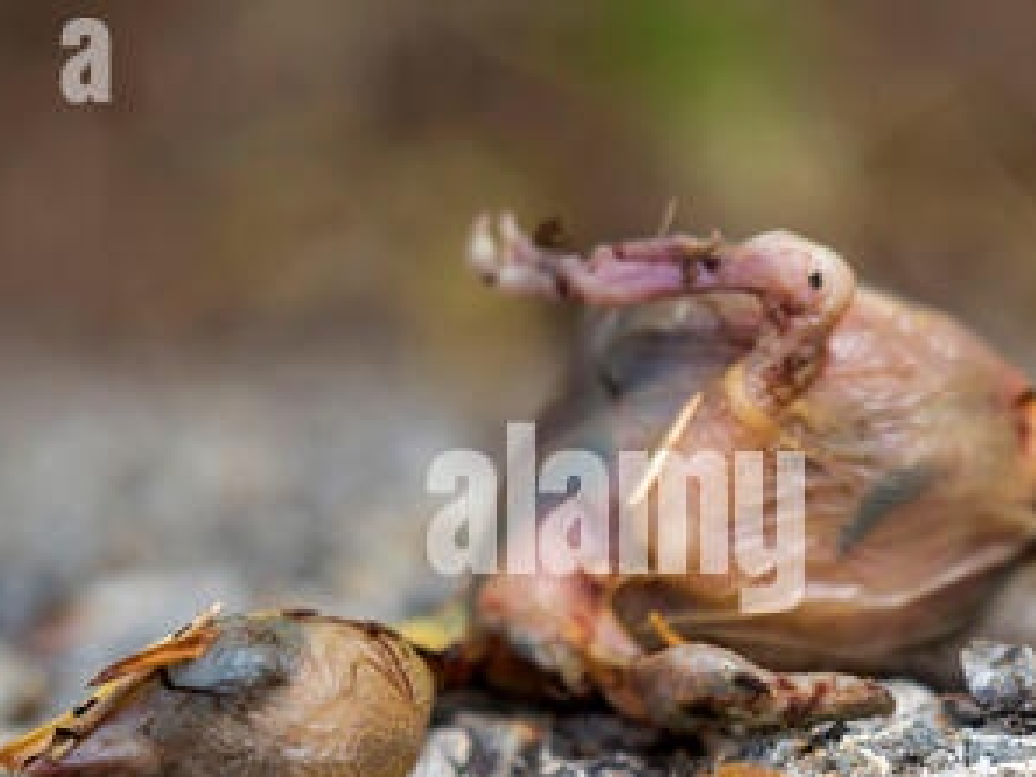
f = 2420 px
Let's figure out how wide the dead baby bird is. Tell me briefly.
Best guess: 27 mm.
